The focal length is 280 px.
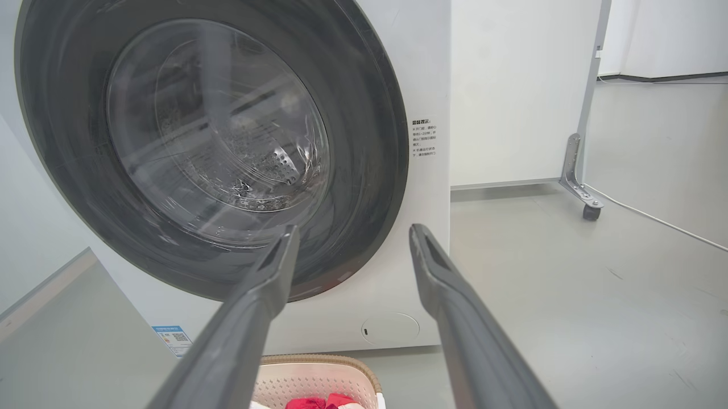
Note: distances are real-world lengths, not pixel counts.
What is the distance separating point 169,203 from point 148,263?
0.106 meters

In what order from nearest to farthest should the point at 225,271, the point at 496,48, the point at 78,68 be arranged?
the point at 78,68 < the point at 225,271 < the point at 496,48

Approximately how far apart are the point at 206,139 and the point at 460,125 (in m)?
0.808

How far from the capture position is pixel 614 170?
118.5cm

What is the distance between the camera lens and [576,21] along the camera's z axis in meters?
0.786

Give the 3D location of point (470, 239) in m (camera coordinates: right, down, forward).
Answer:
(0.359, 0.043, 0.952)

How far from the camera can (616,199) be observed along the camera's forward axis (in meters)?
1.004

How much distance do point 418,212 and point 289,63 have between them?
0.256 m

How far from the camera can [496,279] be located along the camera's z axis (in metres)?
0.775

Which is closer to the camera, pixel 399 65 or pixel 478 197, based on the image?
pixel 399 65

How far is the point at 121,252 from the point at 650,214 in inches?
55.70

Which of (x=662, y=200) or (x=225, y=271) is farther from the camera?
(x=662, y=200)

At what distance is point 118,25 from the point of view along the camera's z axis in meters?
0.297

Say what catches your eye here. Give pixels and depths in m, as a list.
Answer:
- basket (318, 375): 0.479 m

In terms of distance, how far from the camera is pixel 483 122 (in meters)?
0.944

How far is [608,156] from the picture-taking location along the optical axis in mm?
1300

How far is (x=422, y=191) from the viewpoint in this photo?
402mm

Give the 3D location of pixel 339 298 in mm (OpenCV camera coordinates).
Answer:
(-45, 131, 512)
